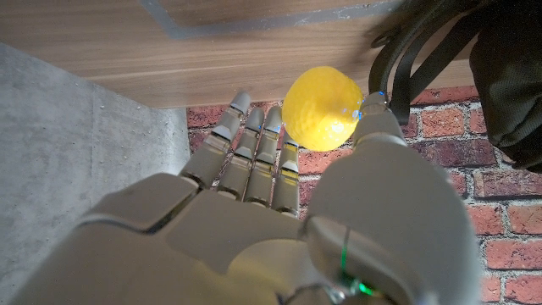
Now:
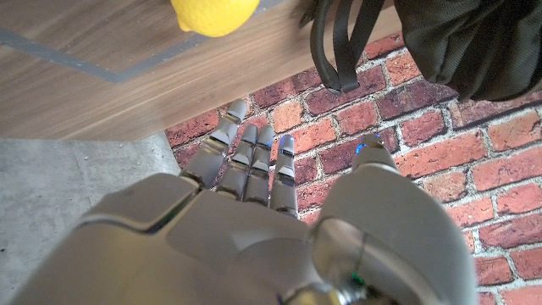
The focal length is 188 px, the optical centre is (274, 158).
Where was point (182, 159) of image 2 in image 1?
[195, 142]
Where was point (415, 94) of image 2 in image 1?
[443, 152]
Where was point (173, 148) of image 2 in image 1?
[189, 128]
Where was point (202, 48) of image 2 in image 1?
[271, 35]
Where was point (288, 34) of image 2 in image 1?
[352, 51]
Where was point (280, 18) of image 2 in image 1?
[356, 32]
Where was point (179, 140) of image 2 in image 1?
[198, 122]
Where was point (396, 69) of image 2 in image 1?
[430, 123]
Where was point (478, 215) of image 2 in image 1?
[484, 294]
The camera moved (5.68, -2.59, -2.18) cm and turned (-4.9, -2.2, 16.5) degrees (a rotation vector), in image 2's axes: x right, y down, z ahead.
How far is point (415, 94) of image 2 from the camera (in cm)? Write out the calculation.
Match in image 1: (443, 152)
Lens distortion: small
With the camera's turn undone = (443, 152) rotated by (4.9, 2.2, -16.5) degrees = (448, 84)
Parallax in x = 448 - 415 = 33 px
Pixels from centre = 448 - 274 = 174 px
Depth = (focal length × move right - pixels from centre × move ahead) / parallax = (188 × 5.68 - 174 × (-2.18)) / 33 = (1067.84 - (-379.32)) / 33 = 1447.16 / 33 = 43.9 cm
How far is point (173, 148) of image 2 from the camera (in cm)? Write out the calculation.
Match in image 1: (189, 128)
Lens distortion: small
With the camera's turn undone = (189, 128) rotated by (4.9, 2.2, -16.5) degrees = (189, 137)
Parallax in x = 189 - 173 = 16 px
Pixels from centre = 189 - 274 = -85 px
Depth = (focal length × move right - pixels from centre × move ahead) / parallax = (188 × 5.68 - (-85) × (-2.18)) / 16 = (1067.84 - 185.3) / 16 = 882.54 / 16 = 55.2 cm
